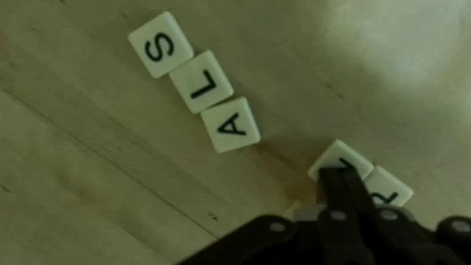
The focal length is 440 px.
How wide is the tile located at 160,42 from the gripper's point of view?
0.8 inches
